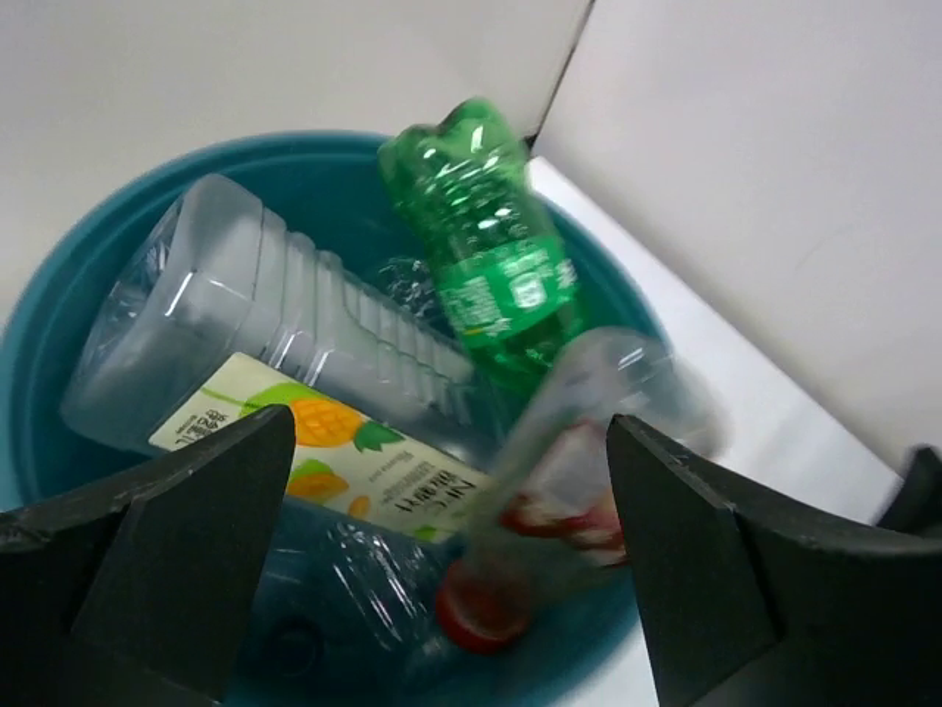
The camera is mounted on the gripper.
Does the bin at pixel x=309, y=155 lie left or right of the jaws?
left
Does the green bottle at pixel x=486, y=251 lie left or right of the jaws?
right
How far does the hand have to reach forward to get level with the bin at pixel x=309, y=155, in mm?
159 millimetres
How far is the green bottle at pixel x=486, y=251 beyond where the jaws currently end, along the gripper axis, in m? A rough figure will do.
0.10 metres
